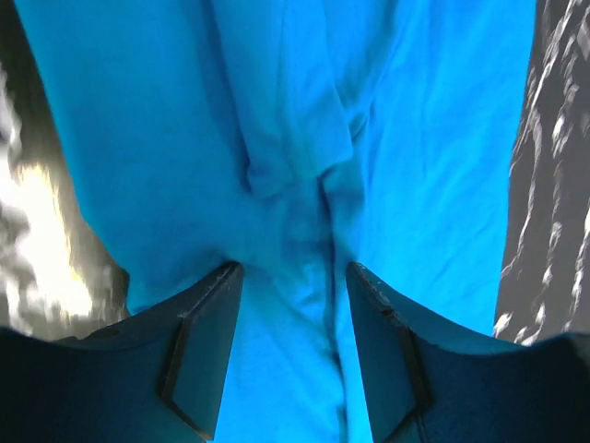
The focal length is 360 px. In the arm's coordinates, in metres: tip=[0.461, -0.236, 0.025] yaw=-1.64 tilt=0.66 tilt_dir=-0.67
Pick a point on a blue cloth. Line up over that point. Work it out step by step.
Blue cloth: pixel (293, 138)
Spot straight below the gripper: (291, 271)
Gap right in the picture ≈ 0.000 m
Gap up in the picture ≈ 0.054 m
Picture right, in the arm's axes = (cos(yaw), sin(yaw)) = (cos(-1.64), sin(-1.64)) = (-0.069, -0.998)
Picture up, in the arm's axes = (-sin(yaw), cos(yaw)) = (0.998, -0.069)
Move = gap right × picture right + gap up × picture up = 0.000 × (-0.069, -0.998) + 0.054 × (0.998, -0.069) = (0.054, -0.004) m
Target = tip + move = (0.461, -0.236) + (0.054, -0.004) = (0.515, -0.240) m
Length of the move = √(0.054² + (-0.004)²) = 0.054 m
Lined up before moving (within 0.02 m)? 0.054 ≥ 0.02, so no
